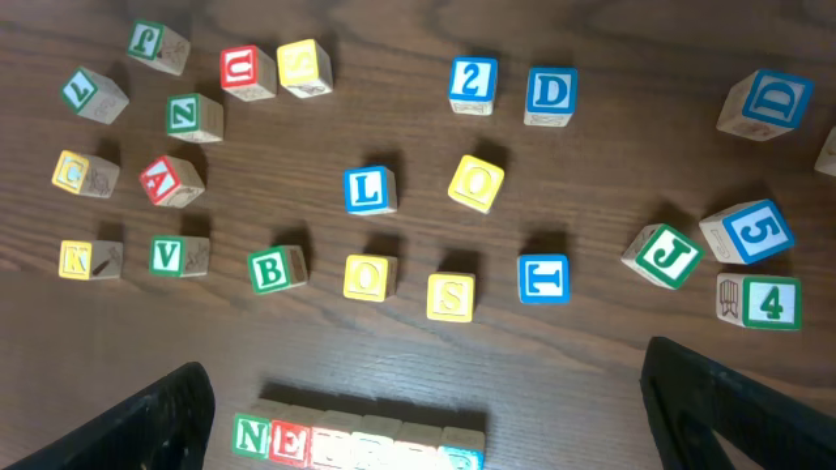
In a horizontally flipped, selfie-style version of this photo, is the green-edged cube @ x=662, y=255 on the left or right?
left

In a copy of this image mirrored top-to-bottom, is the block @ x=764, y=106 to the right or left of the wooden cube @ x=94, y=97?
right

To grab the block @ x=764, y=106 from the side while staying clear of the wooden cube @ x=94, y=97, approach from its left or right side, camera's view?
right

